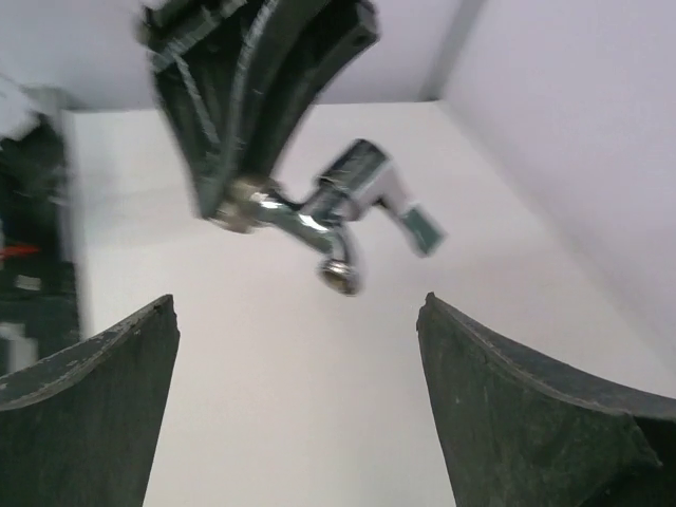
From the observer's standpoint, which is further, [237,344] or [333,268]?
[237,344]

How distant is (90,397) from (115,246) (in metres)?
0.494

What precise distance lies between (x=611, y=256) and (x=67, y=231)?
76.2 cm

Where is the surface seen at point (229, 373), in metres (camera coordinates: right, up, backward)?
(-0.112, -0.123, -0.459)

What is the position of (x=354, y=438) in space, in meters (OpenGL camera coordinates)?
(0.015, -0.181, -0.447)

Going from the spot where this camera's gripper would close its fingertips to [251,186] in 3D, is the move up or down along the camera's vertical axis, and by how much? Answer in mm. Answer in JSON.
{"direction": "up", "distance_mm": 50}

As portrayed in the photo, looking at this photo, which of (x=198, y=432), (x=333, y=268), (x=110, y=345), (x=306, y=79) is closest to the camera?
(x=110, y=345)

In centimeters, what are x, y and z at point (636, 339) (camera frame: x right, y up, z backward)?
(38.7, -11.2, -61.9)

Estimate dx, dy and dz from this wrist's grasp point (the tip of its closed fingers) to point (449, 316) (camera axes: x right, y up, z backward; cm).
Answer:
(4.3, 0.0, 2.4)

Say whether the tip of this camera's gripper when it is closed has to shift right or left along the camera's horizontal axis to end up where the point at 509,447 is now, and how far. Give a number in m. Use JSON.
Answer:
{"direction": "right", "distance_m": 0.045}

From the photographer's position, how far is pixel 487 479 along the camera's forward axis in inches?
3.85

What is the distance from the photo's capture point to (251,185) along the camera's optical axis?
22.1cm

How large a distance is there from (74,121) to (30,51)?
121 mm

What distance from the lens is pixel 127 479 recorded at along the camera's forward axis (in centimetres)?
10.0

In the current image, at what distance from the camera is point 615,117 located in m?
0.687

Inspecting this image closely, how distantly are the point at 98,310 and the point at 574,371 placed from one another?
0.483 m

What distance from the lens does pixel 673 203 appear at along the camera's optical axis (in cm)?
64.1

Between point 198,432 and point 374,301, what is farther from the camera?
point 374,301

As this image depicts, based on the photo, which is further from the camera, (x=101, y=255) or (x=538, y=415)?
(x=101, y=255)

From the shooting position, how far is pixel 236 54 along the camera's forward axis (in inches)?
7.82

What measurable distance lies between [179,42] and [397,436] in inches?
15.83

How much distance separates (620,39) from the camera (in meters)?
0.662

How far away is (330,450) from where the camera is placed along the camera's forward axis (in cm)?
43.5

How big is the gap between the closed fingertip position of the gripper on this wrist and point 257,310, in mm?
377

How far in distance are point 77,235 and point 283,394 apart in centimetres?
31.1

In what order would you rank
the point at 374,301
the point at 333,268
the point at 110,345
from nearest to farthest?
the point at 110,345 → the point at 333,268 → the point at 374,301

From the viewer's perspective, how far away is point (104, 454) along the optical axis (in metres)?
0.088
